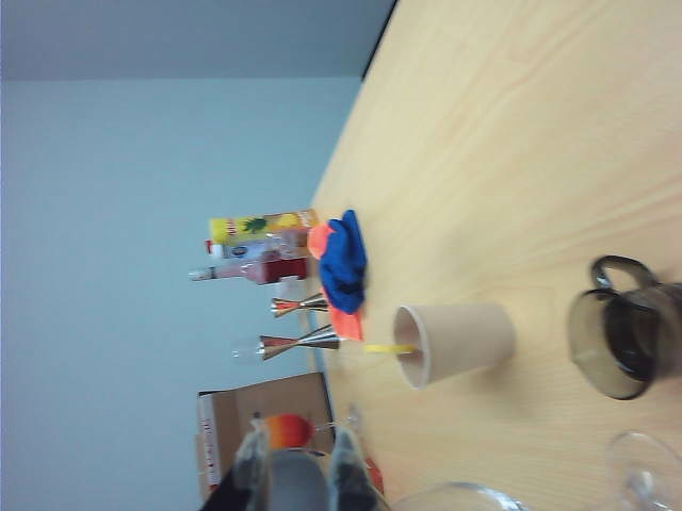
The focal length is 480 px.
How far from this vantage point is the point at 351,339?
0.920 m

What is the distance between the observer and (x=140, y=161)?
2.162m

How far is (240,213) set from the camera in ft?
7.309

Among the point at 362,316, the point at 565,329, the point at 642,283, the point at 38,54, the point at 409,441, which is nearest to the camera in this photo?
the point at 642,283

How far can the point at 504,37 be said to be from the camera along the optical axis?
40.2cm

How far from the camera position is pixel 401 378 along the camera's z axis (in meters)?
0.723

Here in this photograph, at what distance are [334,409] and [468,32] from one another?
923 mm

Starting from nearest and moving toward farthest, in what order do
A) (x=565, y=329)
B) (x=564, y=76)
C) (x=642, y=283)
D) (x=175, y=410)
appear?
(x=642, y=283)
(x=564, y=76)
(x=565, y=329)
(x=175, y=410)

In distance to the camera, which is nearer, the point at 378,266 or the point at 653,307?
the point at 653,307

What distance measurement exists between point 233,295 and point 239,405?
3.176ft

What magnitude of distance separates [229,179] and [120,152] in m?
0.474

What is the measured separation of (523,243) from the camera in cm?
41.2

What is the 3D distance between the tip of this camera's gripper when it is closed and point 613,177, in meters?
0.299

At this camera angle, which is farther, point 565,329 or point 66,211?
point 66,211

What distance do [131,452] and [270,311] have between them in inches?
28.89

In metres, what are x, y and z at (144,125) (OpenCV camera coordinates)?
(-0.929, -0.592, 2.231)

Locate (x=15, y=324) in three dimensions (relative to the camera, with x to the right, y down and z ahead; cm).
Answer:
(-121.9, 25.8, 178.7)

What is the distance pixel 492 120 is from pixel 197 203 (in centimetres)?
192.5

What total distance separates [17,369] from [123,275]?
48.5 cm

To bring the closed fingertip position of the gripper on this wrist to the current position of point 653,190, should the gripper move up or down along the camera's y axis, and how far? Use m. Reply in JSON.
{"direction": "up", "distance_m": 0.075}

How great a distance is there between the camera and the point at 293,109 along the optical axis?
2.541 meters

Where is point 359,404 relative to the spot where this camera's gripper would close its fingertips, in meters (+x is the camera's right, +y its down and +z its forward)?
(0.033, 0.256, 0.850)

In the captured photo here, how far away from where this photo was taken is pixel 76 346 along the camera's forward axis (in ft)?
5.978

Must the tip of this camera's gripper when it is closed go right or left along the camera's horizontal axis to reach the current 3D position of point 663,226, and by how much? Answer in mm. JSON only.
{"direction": "right", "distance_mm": 195}

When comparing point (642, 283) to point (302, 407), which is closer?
point (642, 283)

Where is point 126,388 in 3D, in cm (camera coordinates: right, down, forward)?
(-82.8, 50.3, 182.5)

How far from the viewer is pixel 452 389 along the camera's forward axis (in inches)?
22.37
